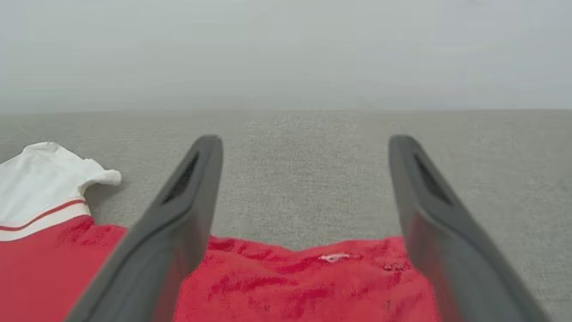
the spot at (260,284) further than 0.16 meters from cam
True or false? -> true
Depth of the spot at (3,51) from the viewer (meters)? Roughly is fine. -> Somewhere near 0.71 meters.
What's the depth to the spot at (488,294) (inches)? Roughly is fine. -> About 3 inches.
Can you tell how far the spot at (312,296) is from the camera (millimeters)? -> About 266 millimeters.
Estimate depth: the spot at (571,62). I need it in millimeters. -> It's about 555 millimeters away.
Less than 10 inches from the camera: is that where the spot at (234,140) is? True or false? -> false
